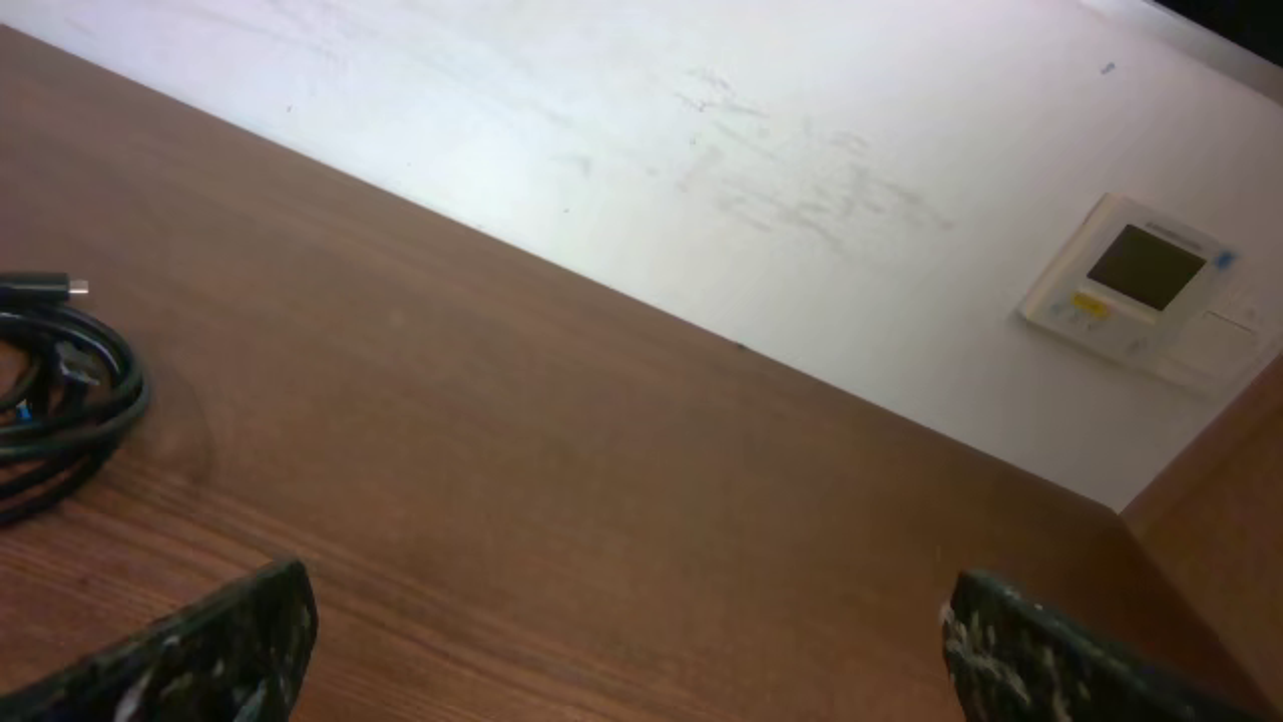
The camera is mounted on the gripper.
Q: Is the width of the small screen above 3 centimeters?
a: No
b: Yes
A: b
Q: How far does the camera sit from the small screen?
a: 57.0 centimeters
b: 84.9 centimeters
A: a
